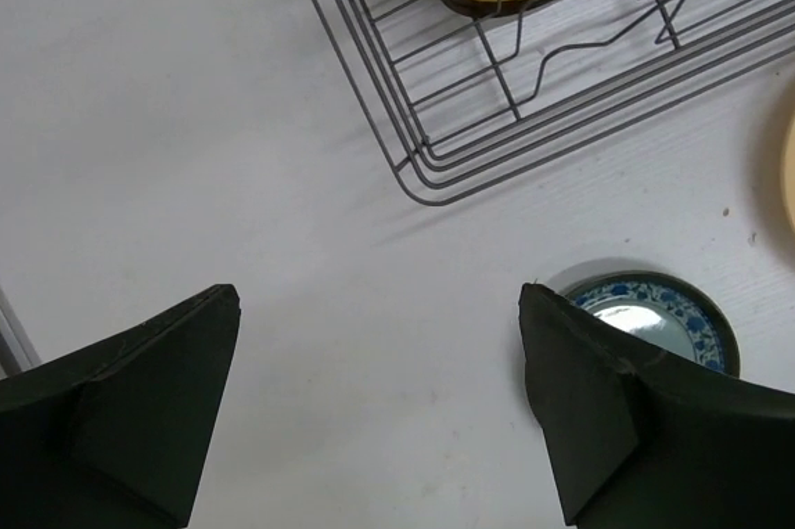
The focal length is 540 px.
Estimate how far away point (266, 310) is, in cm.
41.7
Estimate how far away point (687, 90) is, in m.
0.372
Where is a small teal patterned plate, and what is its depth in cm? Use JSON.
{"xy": [658, 308], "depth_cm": 39.2}
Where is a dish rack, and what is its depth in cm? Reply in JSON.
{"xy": [472, 103], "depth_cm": 38.2}
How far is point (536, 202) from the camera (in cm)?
39.1
